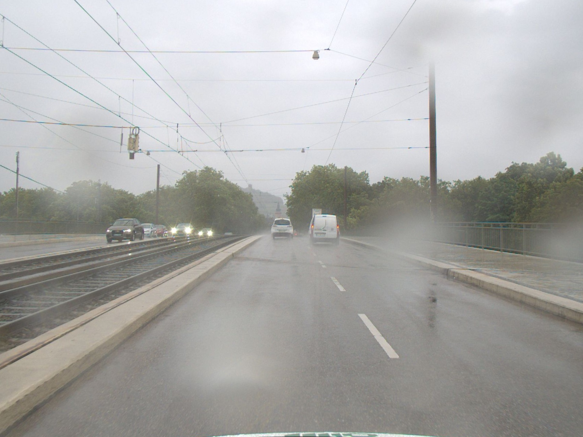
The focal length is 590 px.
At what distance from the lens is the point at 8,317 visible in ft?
29.1

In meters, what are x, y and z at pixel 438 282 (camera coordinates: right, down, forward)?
(3.62, 1.49, 14.39)

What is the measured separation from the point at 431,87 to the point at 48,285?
101 ft

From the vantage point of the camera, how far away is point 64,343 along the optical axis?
252 inches

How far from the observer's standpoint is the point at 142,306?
8.98 m

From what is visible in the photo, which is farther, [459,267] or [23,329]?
[459,267]

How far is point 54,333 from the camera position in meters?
6.96

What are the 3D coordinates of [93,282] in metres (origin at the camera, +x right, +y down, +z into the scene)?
(-4.58, 1.42, 13.69)

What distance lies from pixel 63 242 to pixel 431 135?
86.8 feet

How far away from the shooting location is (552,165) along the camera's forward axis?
76739 millimetres

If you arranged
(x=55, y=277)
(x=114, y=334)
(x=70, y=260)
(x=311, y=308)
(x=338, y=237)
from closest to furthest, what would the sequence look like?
(x=114, y=334)
(x=311, y=308)
(x=55, y=277)
(x=70, y=260)
(x=338, y=237)

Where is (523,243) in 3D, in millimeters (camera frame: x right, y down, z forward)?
(9047, 927, 22796)

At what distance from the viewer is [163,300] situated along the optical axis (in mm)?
9634

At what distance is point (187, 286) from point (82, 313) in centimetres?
290

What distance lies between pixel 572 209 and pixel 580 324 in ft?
186

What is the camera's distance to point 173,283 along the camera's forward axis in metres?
12.2

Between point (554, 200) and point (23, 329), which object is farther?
point (554, 200)

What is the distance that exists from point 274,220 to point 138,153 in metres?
13.4

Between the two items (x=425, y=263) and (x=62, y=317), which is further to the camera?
(x=425, y=263)

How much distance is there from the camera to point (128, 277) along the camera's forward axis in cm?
1494

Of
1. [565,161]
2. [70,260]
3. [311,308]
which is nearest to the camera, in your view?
[311,308]

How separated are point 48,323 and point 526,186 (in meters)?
76.6

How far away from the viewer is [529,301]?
35.9 ft
